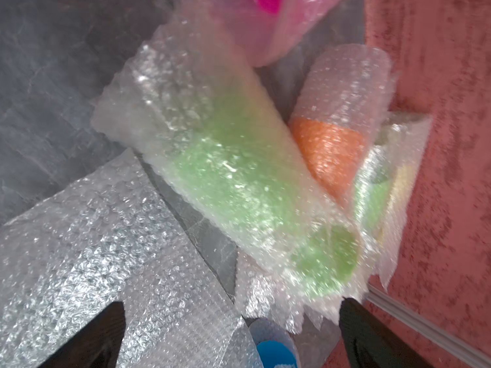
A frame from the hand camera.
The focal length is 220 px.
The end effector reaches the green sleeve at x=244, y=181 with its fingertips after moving 1 cm right, 3 cm up and 6 cm forward.
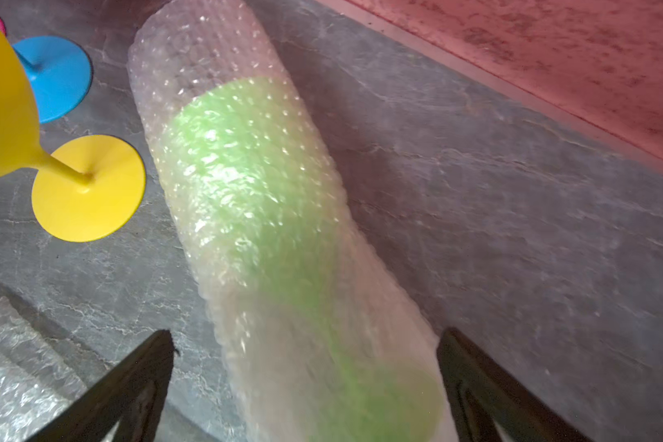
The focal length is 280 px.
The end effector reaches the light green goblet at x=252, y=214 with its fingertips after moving 2 cm left, 2 cm up and 4 cm forward.
